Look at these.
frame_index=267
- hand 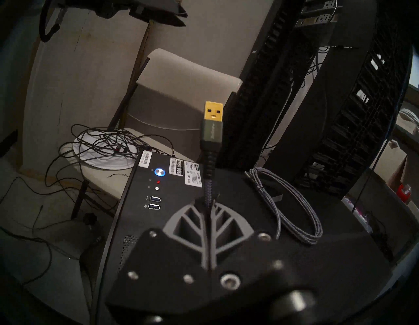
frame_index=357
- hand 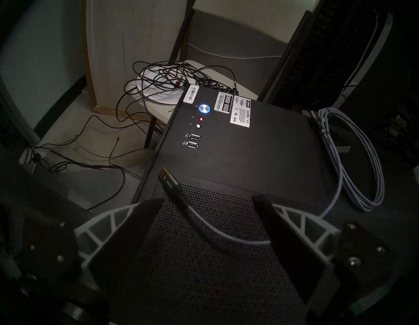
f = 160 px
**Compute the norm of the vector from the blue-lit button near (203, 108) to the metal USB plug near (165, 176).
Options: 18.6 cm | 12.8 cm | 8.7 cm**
12.8 cm

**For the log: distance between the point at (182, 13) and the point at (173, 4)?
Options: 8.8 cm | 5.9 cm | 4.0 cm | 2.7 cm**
5.9 cm

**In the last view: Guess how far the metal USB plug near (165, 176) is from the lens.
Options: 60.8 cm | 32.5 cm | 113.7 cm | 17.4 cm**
17.4 cm

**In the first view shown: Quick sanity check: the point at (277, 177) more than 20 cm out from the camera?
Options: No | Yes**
Yes

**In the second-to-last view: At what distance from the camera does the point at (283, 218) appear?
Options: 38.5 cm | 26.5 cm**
26.5 cm

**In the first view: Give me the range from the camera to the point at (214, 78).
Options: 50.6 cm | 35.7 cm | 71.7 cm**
71.7 cm

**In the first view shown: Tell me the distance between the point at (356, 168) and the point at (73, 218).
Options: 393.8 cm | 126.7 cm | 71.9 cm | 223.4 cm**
126.7 cm

